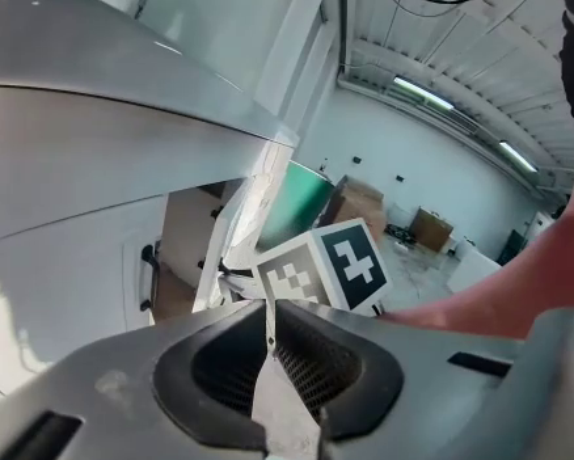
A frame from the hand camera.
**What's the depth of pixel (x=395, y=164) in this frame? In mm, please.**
4146 millimeters.

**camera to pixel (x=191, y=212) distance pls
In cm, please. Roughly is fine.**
51 centimeters.

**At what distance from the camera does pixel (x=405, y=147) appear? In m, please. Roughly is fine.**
3.96 meters.

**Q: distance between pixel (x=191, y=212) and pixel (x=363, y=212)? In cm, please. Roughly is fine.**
184 centimeters.

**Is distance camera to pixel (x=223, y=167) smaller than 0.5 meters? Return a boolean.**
True

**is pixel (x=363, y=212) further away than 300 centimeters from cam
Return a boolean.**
False

